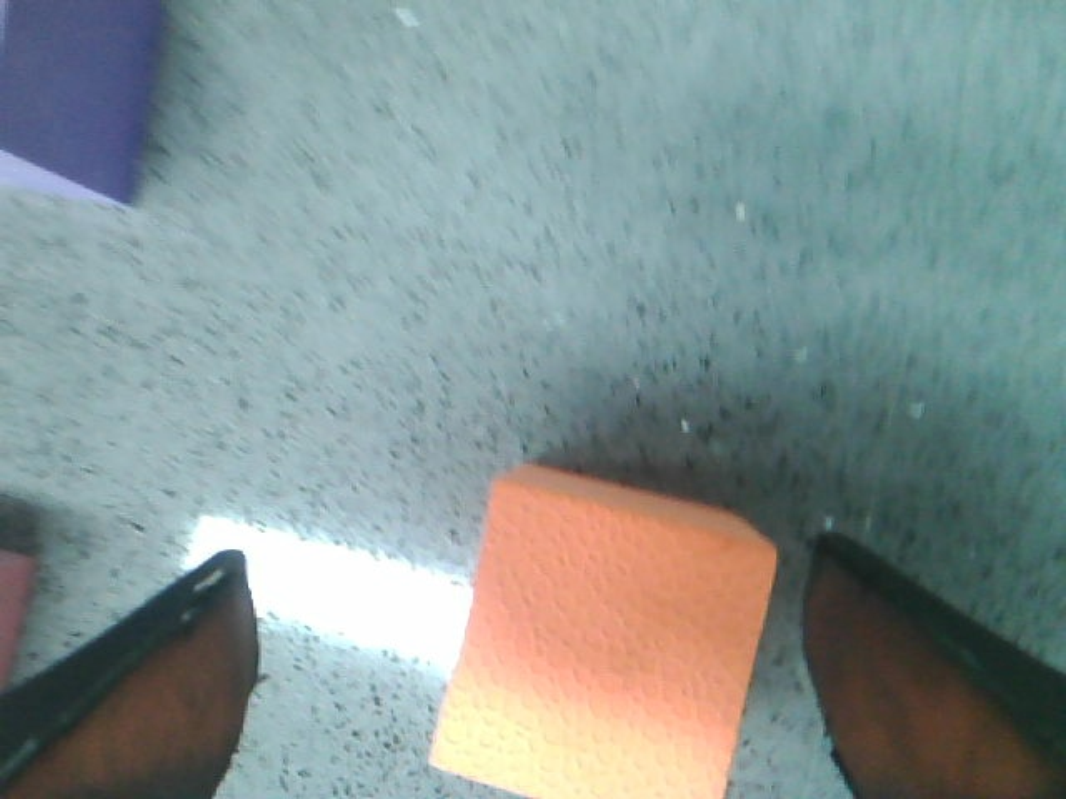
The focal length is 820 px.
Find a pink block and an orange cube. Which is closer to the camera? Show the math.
Pink block: at (24, 570), depth ≈ 23.4 cm
Orange cube: at (602, 678), depth ≈ 16.2 cm
Comparison: 16.2 < 23.4
Closer: orange cube
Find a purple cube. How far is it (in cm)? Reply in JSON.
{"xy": [79, 59], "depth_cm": 20.6}
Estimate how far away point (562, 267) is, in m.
0.230
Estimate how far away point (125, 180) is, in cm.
23.6
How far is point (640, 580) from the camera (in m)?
0.162
